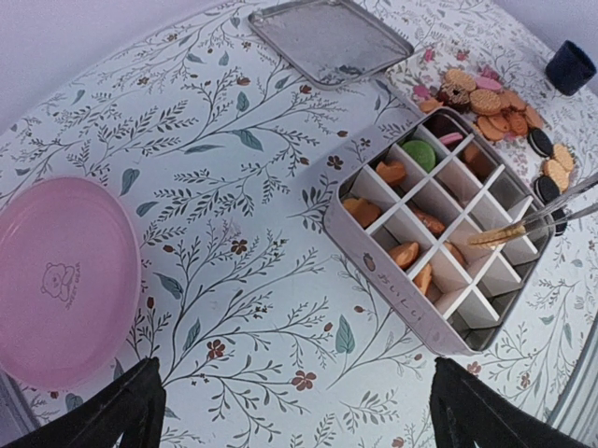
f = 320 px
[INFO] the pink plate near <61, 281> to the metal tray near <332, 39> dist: 438mm
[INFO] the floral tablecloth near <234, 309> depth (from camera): 254mm
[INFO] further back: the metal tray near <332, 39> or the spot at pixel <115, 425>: the metal tray near <332, 39>
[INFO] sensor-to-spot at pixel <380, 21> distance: 420mm
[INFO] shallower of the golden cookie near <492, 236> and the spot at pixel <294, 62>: the golden cookie near <492, 236>
